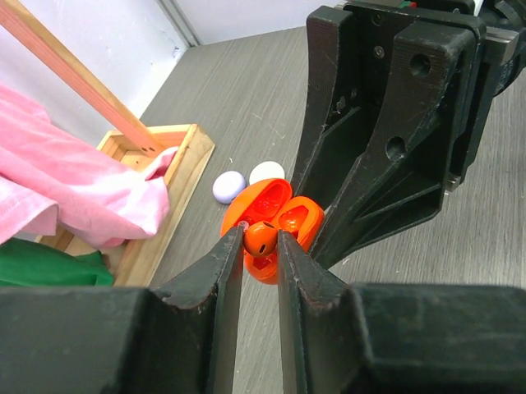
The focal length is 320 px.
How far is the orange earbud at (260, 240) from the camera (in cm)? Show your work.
Physical span ≈ 1.5 cm
Edges: (260, 222), (260, 257)
Span in pixels = 257 − 222 = 35 px
Depth = focal length × physical span / span in pixels = 320 × 1.5 / 35 = 13.7 cm
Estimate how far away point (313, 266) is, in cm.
9.7
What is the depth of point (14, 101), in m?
0.493
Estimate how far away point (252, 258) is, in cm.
15.8
